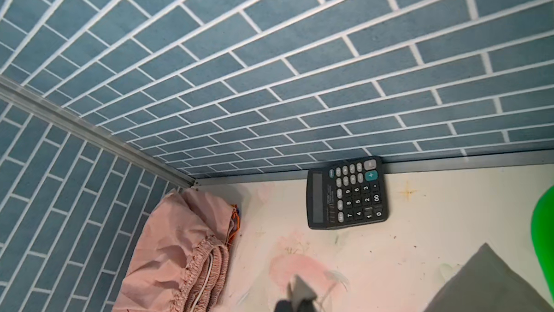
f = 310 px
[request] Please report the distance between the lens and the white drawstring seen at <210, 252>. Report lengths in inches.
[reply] 26.5 inches from the camera.
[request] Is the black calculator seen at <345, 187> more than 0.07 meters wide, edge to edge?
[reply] yes
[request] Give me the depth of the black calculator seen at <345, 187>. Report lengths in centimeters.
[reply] The depth is 58.0 centimeters.
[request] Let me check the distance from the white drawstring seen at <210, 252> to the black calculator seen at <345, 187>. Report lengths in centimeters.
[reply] Best guess: 32.6 centimeters.
